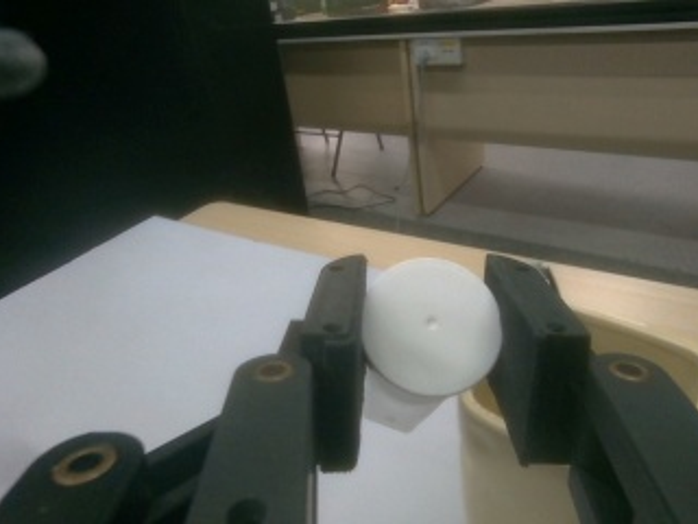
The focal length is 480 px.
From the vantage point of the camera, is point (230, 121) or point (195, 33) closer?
point (195, 33)

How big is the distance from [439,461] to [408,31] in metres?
1.439

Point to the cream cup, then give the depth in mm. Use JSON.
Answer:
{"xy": [513, 477], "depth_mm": 173}

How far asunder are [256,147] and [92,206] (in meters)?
0.606

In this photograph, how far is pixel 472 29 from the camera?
1.361 meters

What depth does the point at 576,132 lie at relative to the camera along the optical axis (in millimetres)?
1415

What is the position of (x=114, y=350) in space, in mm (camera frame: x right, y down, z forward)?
(-206, 78, 432)

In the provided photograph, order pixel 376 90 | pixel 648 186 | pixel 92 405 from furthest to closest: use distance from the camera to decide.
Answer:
pixel 648 186, pixel 376 90, pixel 92 405

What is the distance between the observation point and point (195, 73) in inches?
50.43

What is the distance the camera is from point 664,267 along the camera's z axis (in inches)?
55.58

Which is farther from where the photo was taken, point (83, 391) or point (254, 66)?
point (254, 66)

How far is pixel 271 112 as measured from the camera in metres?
1.412

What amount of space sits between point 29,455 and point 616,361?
40.2cm

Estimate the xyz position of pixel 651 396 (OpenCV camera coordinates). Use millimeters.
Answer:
(41, 18, 61)

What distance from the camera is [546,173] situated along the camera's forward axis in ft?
6.822

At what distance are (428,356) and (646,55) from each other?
1476 millimetres

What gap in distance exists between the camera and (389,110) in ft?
5.630

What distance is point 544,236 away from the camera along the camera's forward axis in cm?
166.4
